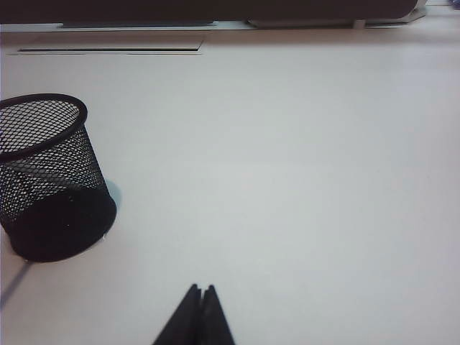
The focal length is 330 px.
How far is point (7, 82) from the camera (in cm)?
54.0
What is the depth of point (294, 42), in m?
0.641
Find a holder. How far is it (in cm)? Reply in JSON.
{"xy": [47, 180], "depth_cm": 23.2}
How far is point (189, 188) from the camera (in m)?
0.311
